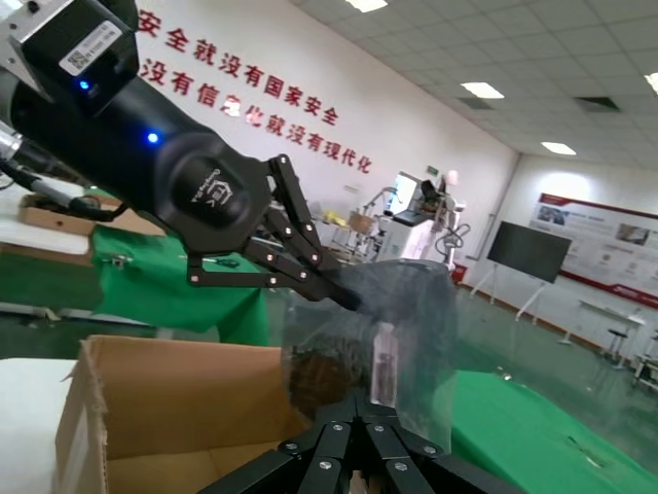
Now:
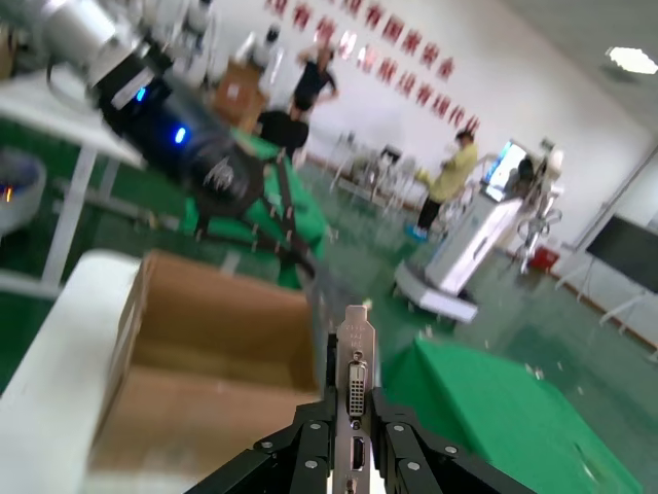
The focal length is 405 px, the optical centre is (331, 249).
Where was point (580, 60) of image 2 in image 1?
[441, 95]
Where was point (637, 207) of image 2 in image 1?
[518, 212]
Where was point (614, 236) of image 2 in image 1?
[507, 240]
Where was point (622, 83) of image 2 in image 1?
[480, 110]
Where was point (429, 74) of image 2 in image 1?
[315, 125]
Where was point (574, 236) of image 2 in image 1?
[473, 247]
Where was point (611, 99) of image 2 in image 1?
[473, 125]
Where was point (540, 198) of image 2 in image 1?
[447, 214]
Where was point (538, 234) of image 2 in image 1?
[454, 247]
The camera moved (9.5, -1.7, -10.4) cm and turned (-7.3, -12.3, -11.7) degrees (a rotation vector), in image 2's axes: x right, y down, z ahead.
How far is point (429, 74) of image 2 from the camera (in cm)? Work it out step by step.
Same point in image 1: (315, 125)
Lens distortion: small
With the camera's turn undone = (315, 125) rotated by (7.3, 12.3, 11.7) degrees = (437, 71)
Disparity in x = 437 − 429 = 8 px, too small to triangulate
Estimated depth ≈ 636.9 cm
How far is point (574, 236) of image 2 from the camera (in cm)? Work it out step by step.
Same point in image 1: (473, 247)
Lens distortion: small
With the camera's turn undone = (473, 247) rotated by (7.3, 12.3, 11.7) degrees = (583, 234)
Disparity in x = 583 − 574 = 9 px, too small to triangulate
Estimated depth ≈ 763.8 cm
